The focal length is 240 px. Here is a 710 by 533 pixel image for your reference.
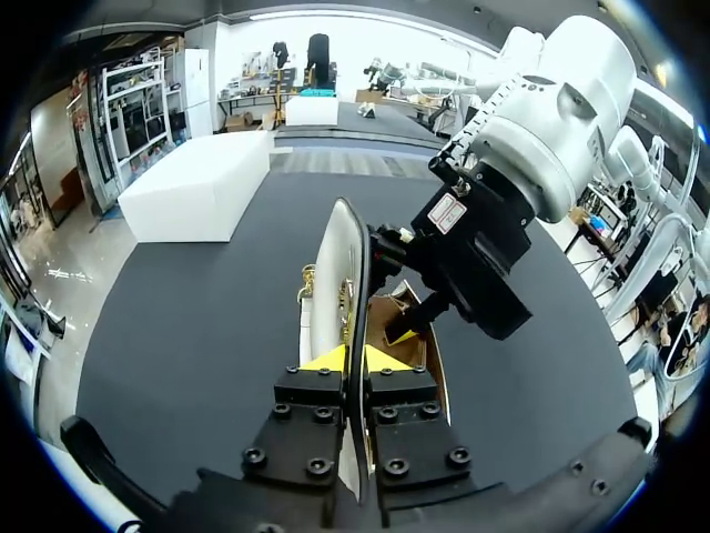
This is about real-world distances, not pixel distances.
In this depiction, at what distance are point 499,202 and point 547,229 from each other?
0.874 metres

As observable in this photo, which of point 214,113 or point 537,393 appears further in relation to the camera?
point 214,113

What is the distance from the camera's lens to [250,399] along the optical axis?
0.253 metres

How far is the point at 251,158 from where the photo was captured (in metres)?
0.522

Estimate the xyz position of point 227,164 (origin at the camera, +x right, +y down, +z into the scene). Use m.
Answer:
(-0.267, -0.211, 0.412)

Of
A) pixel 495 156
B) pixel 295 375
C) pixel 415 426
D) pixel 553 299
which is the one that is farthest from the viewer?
pixel 553 299

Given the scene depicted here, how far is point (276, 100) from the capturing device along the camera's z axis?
390.0 cm

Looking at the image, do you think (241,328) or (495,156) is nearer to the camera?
(495,156)

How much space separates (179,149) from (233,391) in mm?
723

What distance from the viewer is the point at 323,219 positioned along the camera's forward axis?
54.5 centimetres

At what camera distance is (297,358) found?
1.009ft

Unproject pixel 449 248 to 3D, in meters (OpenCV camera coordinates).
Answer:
(0.064, -0.011, 0.149)

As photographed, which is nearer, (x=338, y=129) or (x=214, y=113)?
(x=338, y=129)

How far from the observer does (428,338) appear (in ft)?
0.779

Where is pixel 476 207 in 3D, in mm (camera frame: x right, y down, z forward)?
(82, -39, 139)

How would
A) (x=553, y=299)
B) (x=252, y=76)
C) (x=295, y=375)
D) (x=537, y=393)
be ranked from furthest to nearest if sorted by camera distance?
1. (x=252, y=76)
2. (x=553, y=299)
3. (x=537, y=393)
4. (x=295, y=375)

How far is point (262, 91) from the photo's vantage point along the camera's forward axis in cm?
378.7

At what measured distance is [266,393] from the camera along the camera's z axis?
26.4cm

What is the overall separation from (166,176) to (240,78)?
5322mm

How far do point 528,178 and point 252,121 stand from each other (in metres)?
5.736

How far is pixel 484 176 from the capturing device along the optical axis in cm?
14.0

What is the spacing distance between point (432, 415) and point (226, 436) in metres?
0.292

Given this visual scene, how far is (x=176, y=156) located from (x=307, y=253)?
51.1 cm
